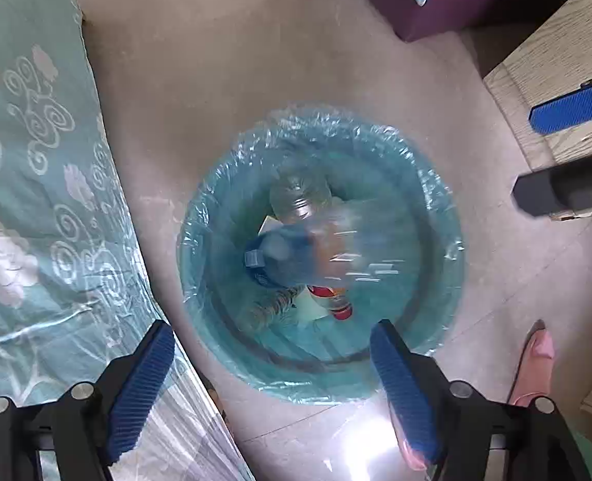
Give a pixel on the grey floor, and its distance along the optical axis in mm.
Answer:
(219, 81), 520 mm

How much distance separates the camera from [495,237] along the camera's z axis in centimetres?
53.4

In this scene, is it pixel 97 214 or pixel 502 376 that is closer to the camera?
pixel 97 214

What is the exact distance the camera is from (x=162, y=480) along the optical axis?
192 millimetres

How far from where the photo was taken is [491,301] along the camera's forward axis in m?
0.53

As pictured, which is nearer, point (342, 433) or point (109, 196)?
point (109, 196)

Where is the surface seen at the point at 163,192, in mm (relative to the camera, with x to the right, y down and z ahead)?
(-223, -83, 504)

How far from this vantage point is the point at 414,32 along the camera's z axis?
0.50 metres

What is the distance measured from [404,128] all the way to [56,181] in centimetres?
54.1

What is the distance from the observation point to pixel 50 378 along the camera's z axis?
0.488ft

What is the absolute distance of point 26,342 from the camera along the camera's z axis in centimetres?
14.3

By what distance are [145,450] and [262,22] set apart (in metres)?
0.70

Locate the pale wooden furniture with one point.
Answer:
(579, 76)

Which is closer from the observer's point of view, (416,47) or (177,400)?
(177,400)

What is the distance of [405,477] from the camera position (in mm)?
502

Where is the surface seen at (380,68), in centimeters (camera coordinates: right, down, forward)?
(16.8, -33.1, 53.7)

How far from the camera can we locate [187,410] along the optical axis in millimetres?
311

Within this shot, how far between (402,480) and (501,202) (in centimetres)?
60.6

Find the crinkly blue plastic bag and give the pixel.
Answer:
(322,257)

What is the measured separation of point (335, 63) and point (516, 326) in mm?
637
